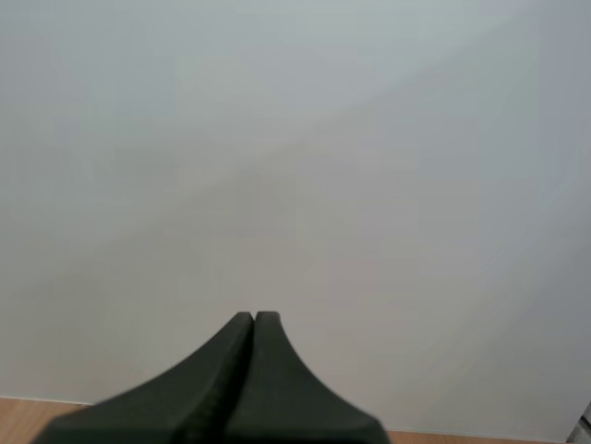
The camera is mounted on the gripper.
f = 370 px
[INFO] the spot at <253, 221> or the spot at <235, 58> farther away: spot at <253, 221>
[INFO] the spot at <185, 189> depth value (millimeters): 315
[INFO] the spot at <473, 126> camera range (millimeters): 301
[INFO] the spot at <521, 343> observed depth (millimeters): 393
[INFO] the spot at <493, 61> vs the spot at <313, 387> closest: spot at <313, 387>
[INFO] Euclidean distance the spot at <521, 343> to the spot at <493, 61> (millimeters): 295
